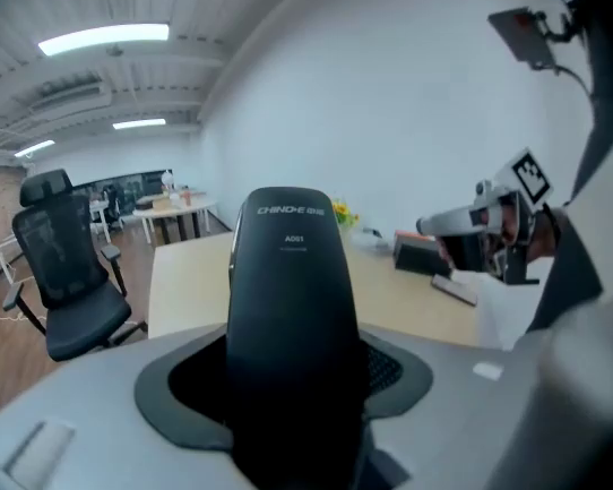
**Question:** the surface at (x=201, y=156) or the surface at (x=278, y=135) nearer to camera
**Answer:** the surface at (x=278, y=135)

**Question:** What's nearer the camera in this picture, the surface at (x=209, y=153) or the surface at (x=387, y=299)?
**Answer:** the surface at (x=387, y=299)

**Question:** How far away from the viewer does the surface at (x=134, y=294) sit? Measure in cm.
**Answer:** 119.0 centimetres

